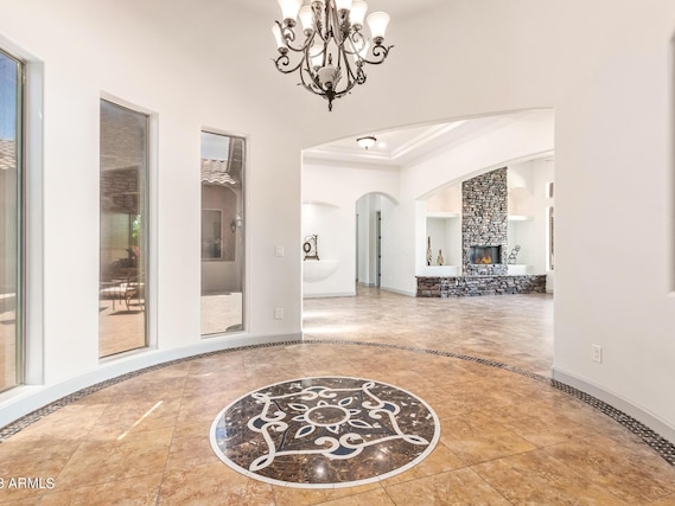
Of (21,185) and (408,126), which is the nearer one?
(21,185)

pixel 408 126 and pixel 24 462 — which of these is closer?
pixel 24 462

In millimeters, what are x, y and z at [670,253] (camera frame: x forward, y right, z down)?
(2257, 2099, 0)

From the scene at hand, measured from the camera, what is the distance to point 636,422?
7.83 ft

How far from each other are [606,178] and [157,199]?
3946mm

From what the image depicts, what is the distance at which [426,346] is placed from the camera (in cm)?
439

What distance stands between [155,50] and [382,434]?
12.8 feet

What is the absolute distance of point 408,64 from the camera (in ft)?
13.3

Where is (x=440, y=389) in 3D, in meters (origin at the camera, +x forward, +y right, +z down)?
(3.05, 0.86, 1.13)

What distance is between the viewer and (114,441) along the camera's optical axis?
2.29 m

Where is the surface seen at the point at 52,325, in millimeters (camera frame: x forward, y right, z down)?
(2865, -2126, 542)

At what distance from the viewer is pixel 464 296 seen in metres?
8.88

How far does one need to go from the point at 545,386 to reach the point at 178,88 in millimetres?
4438

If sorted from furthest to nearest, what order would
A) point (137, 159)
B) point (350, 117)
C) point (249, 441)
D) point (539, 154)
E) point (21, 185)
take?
point (539, 154) → point (350, 117) → point (137, 159) → point (21, 185) → point (249, 441)

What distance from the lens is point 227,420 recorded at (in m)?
2.53

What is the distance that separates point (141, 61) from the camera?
352 centimetres

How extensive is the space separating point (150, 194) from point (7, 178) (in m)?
1.18

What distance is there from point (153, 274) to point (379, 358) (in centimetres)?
245

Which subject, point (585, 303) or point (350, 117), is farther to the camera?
point (350, 117)

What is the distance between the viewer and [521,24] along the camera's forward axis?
128 inches

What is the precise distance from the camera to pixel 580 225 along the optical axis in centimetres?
296

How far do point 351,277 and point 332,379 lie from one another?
19.5 feet

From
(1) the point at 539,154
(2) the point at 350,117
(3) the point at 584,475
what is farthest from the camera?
(1) the point at 539,154
